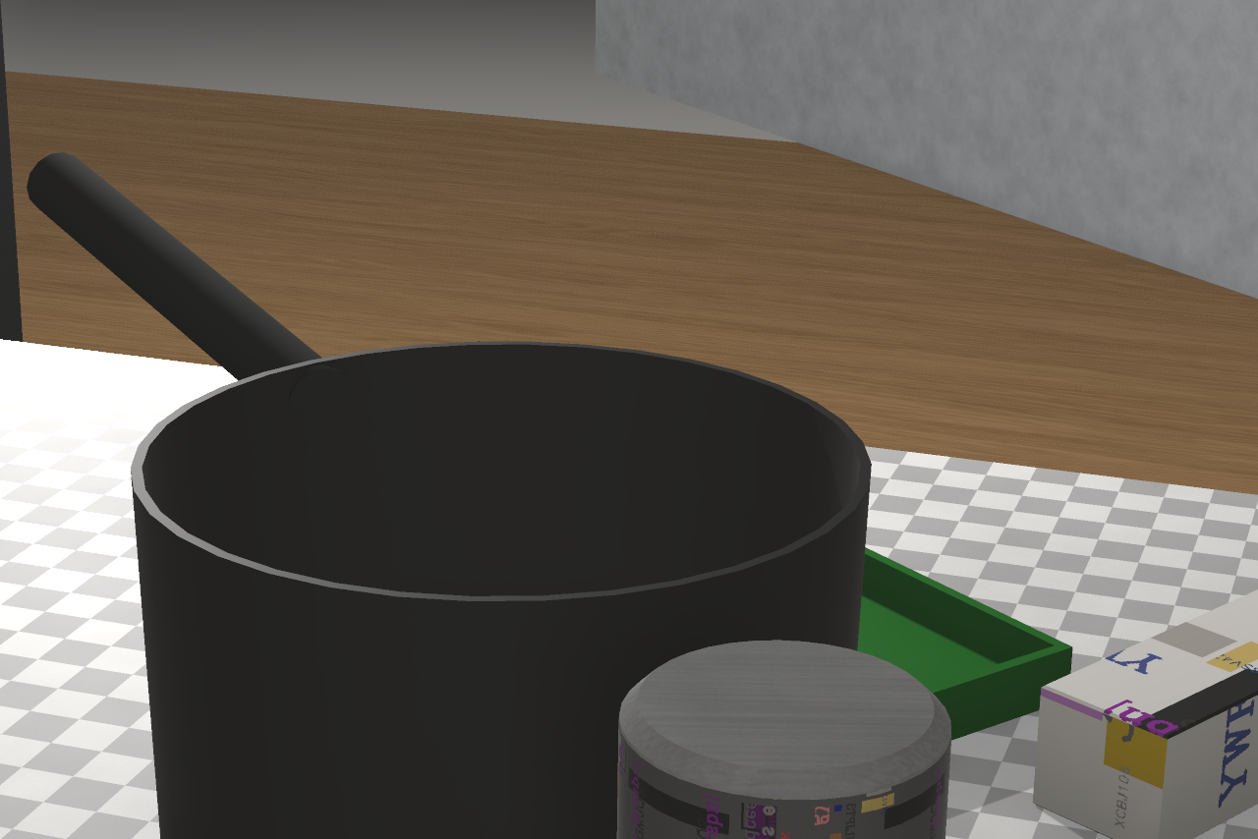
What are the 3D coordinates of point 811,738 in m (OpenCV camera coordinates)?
(0.039, 0.069, 0.573)

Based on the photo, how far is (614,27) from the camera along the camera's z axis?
606.8 cm

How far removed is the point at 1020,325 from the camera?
4.38 m

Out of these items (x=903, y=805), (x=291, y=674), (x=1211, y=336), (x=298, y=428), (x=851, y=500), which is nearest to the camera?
(x=903, y=805)

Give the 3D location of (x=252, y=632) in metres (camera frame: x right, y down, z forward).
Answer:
(-0.093, 0.052, 0.651)

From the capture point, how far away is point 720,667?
0.61 metres

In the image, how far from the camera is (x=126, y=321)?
170.42 inches

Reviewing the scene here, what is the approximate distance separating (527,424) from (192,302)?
11.2 centimetres

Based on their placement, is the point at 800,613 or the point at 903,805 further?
the point at 800,613

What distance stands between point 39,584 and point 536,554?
0.648 ft

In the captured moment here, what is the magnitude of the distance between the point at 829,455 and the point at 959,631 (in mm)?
146

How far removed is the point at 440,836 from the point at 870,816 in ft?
0.44

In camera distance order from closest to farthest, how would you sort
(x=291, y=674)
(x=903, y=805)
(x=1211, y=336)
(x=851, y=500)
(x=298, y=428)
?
(x=903, y=805)
(x=291, y=674)
(x=851, y=500)
(x=298, y=428)
(x=1211, y=336)

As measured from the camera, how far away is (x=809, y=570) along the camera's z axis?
26.31 inches

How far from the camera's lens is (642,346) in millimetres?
4246

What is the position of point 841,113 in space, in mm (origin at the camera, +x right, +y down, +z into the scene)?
(435, -626, 5419)

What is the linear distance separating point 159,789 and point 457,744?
11.8 cm

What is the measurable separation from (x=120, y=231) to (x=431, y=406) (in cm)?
12.9

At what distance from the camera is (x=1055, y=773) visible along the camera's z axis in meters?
0.77

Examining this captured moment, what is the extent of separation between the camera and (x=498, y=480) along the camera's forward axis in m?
0.83

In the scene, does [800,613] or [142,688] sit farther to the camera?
[142,688]

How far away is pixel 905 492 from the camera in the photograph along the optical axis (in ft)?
3.34
